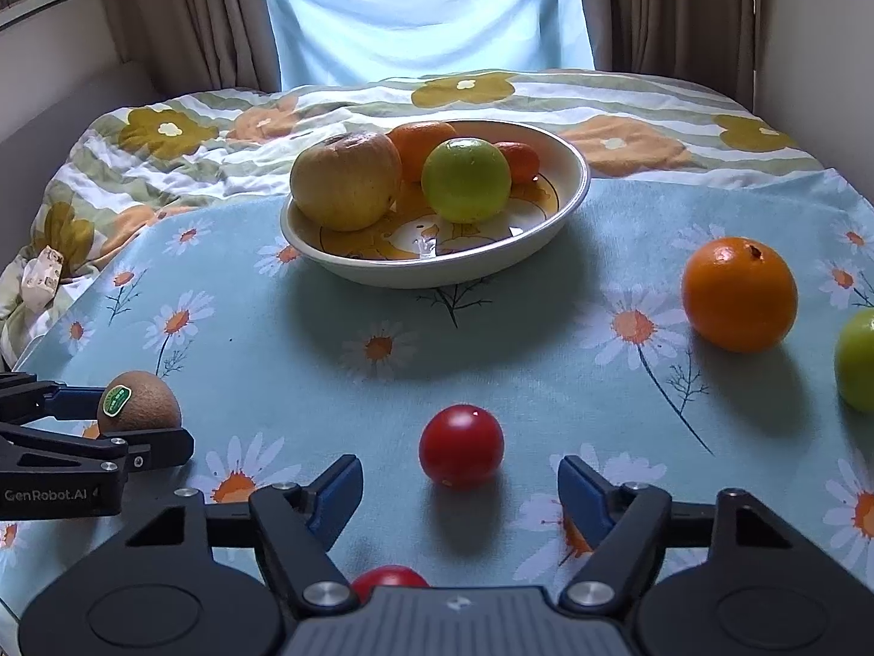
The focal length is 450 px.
[request] What's the actual width across the red cherry tomato near (462, 444) in millimetres? Tell me briefly.
[reply] Around 31 mm, I'd say.
[request] farther from camera: the light blue daisy-print cloth or the kiwi? Tell me briefly.
[reply] Probably the light blue daisy-print cloth.
[request] Give an estimate of the distance between the light blue daisy-print cloth near (288, 365) and the red cherry tomato near (462, 444). (Unit: millimetres) Tell me briefly.
[reply] They're about 118 mm apart.
